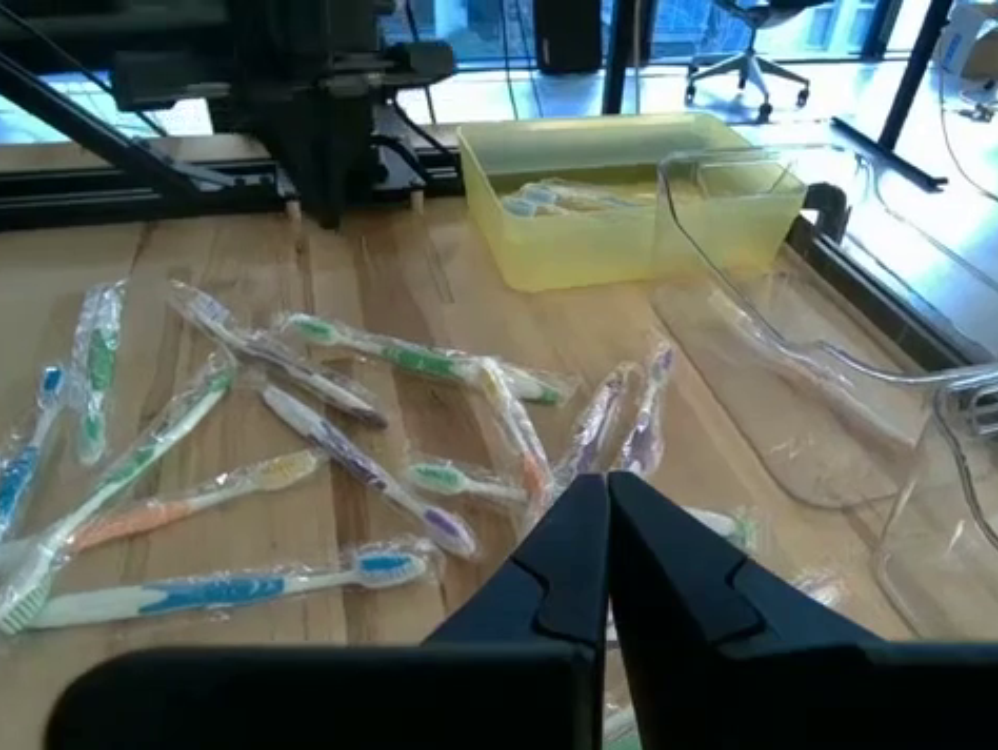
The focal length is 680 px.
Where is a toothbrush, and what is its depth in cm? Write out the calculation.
Location: (384, 567)
Opposite edges: (41, 613), (425, 563)
Apparent span = √((425 − 41)² + (613 − 563)²) = 387 px
Actual span ≈ 16.5 cm
Distance from the camera = focal length × actual span ÷ apparent span = 680 × 16.5 ÷ 387 = 29.0 cm
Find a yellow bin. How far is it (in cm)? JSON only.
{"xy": [582, 249], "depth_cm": 50.4}
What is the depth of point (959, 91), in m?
3.629
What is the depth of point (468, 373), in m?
0.433
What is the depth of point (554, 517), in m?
0.086
